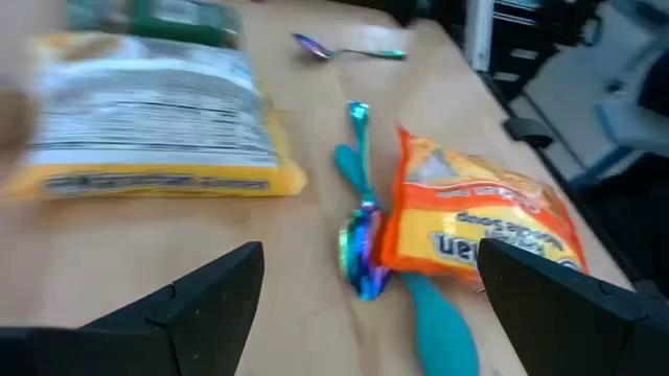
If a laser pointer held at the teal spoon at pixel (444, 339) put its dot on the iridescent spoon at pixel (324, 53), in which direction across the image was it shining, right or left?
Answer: left
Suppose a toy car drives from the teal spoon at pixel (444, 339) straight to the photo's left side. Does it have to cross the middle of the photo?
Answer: yes
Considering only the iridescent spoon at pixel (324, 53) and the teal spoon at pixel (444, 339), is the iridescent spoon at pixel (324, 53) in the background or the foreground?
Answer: the background
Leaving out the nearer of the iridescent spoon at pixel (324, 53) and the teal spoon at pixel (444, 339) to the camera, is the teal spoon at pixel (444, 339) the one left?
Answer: no
